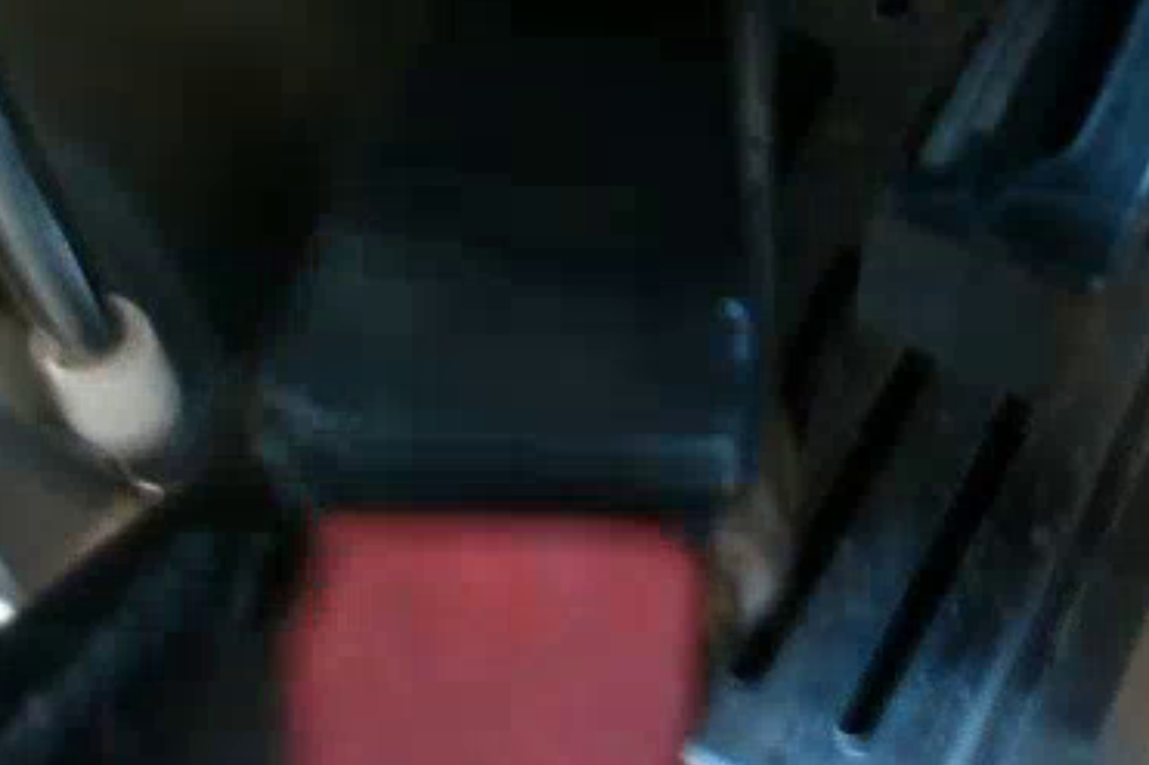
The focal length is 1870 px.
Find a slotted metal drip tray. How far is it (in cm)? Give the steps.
Pixel: (970, 463)
Edge pixels: (845, 318), (1137, 469)
Apparent size = √((1137 − 845)² + (469 − 318)²) = 329 px
Real size ≈ 4.6 cm
Depth = focal length × real size / apparent size = 1870 × 4.6 / 329 = 26.1 cm
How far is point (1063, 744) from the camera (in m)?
0.237
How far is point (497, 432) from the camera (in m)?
0.090
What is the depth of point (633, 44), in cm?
10.3
